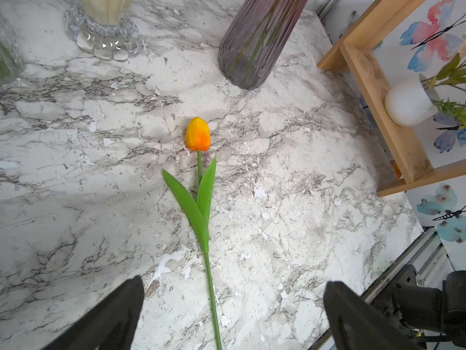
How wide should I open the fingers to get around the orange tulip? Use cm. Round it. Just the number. 3
